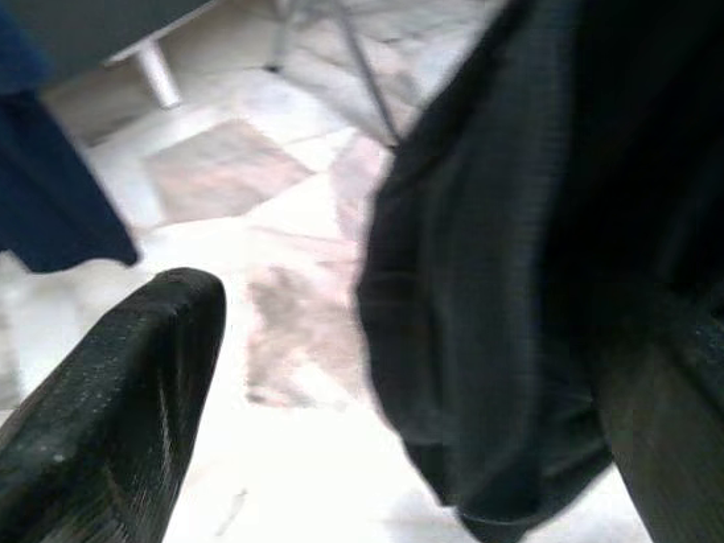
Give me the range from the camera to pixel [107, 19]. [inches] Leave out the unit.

35.0

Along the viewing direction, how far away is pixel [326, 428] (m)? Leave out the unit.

0.795

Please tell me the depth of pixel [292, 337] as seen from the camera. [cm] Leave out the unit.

87.6

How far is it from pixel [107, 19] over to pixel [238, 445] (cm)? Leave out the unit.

73.8

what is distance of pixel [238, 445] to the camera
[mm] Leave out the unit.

787

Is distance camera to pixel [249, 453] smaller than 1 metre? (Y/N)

Y

